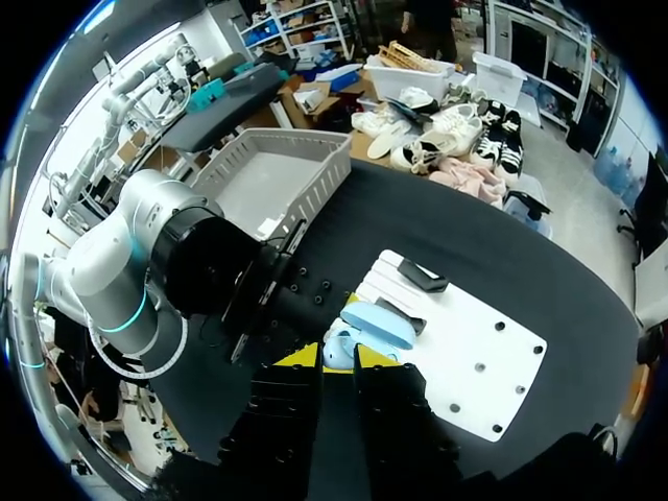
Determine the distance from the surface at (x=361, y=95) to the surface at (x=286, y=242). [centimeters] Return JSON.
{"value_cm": 191.4}
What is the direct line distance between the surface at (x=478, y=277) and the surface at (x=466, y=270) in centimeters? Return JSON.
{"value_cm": 2.2}
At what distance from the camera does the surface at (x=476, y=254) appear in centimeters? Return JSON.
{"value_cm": 28.4}
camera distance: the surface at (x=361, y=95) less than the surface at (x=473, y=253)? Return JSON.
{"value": false}
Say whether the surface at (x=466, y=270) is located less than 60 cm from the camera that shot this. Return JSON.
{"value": true}
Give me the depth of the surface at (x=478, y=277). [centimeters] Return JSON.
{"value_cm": 27.0}
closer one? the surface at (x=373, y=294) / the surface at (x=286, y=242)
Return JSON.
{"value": "surface at (x=286, y=242)"}
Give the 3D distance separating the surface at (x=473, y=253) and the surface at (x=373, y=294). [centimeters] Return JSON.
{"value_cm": 16.6}
